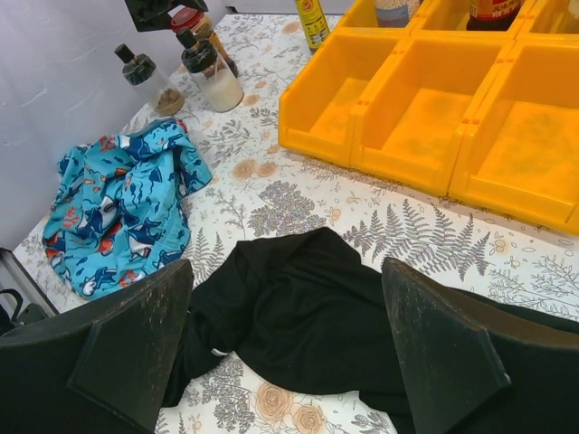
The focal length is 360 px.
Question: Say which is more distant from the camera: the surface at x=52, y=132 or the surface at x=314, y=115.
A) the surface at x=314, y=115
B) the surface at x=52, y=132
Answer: B

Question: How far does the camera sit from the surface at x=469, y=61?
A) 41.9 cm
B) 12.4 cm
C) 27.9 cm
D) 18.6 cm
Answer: A

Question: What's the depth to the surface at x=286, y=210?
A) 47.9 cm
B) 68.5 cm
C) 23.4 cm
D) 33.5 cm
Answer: A

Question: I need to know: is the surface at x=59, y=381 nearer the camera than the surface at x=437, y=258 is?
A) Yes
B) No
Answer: A

